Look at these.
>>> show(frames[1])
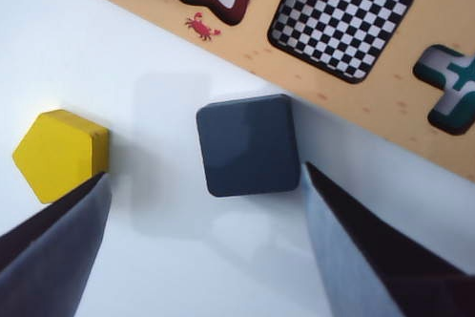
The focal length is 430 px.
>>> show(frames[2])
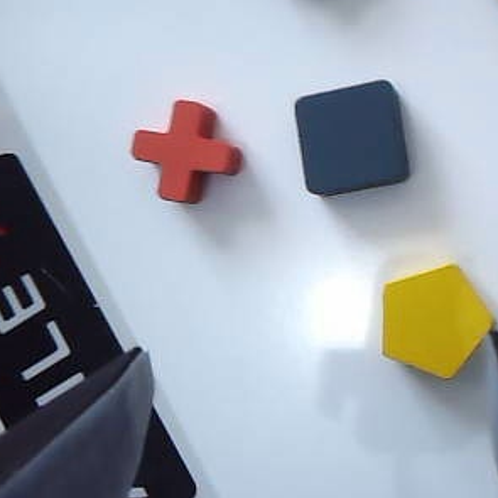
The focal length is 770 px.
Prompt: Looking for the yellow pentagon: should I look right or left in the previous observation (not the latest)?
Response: left

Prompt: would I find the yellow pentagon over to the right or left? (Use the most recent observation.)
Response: right

